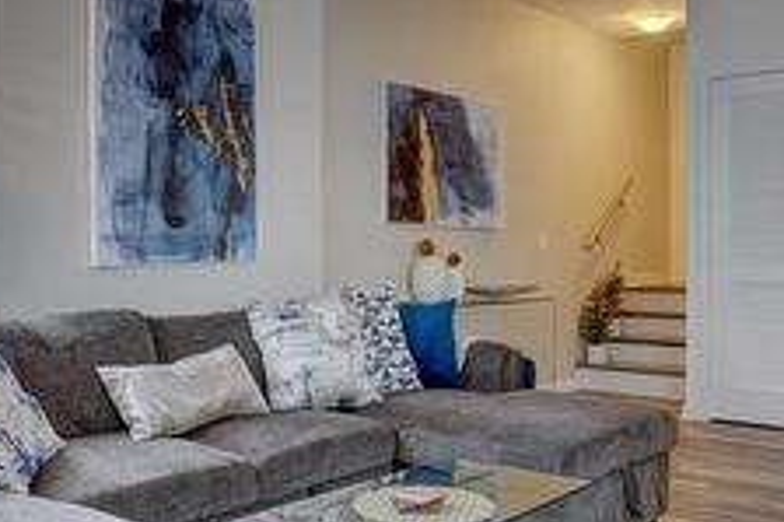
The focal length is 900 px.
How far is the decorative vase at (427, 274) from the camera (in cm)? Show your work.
Opposite edges: (430, 238), (430, 303)
Physical size: about 35.8 cm
Apparent size = 303 - 238 = 65 px
Depth = focal length * physical size / apparent size = 900 * 35.8 / 65 = 495.7 cm
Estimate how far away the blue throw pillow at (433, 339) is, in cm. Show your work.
Opposite edges: (426, 302), (431, 389)
Physical size: about 38.1 cm
Apparent size = sqrt((431 - 426)^2 + (389 - 302)^2) = 87 px
Depth = focal length * physical size / apparent size = 900 * 38.1 / 87 = 394.1 cm
